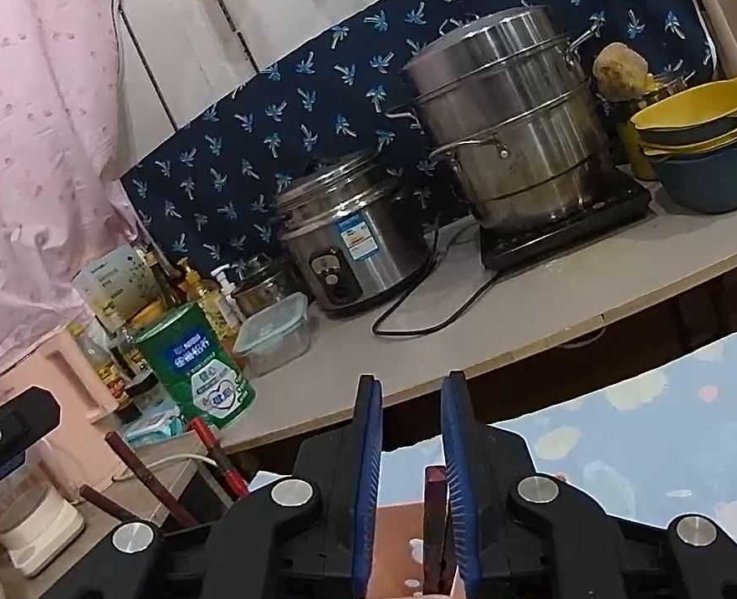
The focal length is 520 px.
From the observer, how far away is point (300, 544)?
2.91 inches

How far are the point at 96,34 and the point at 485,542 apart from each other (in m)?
1.481

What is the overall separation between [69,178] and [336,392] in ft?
2.823

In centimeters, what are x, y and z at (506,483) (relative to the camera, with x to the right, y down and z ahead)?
(2.3, 3.2, 8.3)

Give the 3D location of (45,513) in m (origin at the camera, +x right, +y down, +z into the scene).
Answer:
(-0.471, 0.315, 0.600)

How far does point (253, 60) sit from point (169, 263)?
574mm

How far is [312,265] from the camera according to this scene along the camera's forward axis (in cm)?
93.2

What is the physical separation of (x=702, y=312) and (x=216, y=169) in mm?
1084

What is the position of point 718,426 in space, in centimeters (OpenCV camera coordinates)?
(28.1, 10.9, 34.5)

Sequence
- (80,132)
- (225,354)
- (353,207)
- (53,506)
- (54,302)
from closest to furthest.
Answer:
1. (53,506)
2. (225,354)
3. (353,207)
4. (54,302)
5. (80,132)

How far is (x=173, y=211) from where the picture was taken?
128.6 centimetres

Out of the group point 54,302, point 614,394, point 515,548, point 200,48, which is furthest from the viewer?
point 200,48

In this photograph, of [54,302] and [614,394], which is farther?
[54,302]

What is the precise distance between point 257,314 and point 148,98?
0.724m

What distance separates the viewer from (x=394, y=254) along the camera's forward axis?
0.929m

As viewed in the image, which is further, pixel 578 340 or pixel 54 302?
pixel 54 302

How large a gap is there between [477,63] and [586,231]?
11.70 inches

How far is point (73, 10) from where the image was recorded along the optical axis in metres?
1.041

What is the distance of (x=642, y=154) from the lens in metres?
0.802

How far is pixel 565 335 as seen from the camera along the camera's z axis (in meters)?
0.568

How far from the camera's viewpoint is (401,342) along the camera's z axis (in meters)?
0.762

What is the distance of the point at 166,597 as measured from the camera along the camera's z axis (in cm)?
6.7

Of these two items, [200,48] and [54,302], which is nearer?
[54,302]
